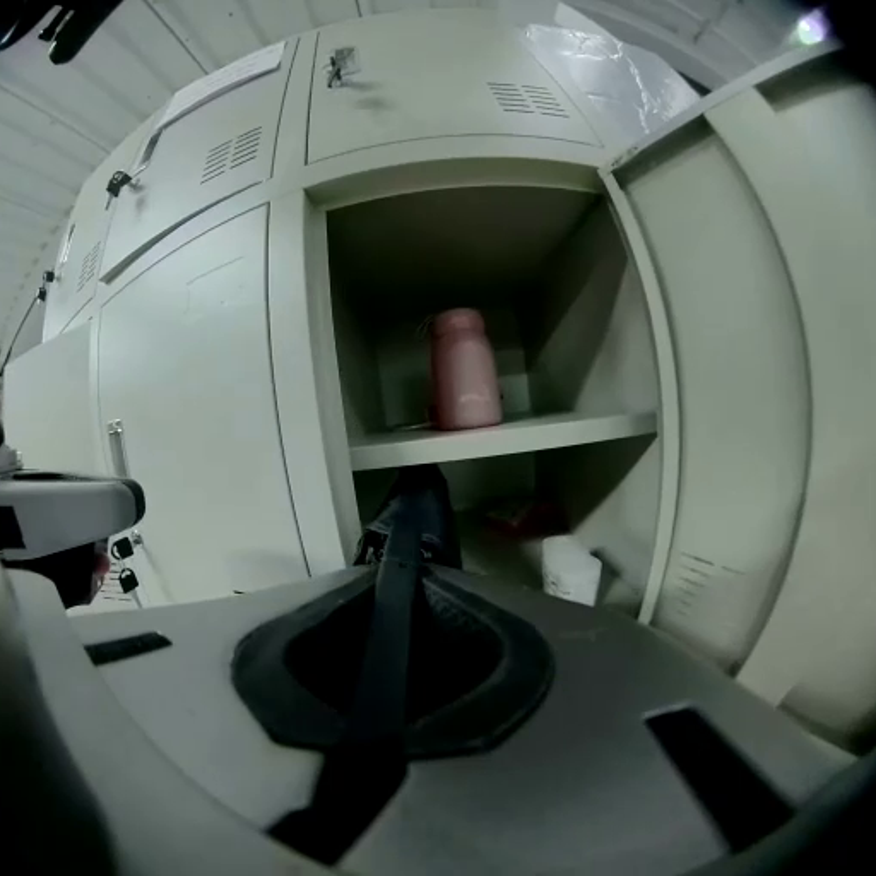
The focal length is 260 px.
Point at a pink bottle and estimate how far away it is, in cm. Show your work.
Position in the image: (462, 368)
Edges: (429, 370), (494, 367)
Apparent size = √((494 − 429)² + (370 − 367)²) = 65 px
True size ≈ 7.2 cm
Depth = focal length × true size / apparent size = 260 × 7.2 / 65 = 28.8 cm
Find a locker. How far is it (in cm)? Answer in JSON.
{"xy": [536, 259], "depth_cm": 31.3}
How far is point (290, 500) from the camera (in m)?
0.17
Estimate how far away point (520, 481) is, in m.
0.55
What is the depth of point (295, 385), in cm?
16.1
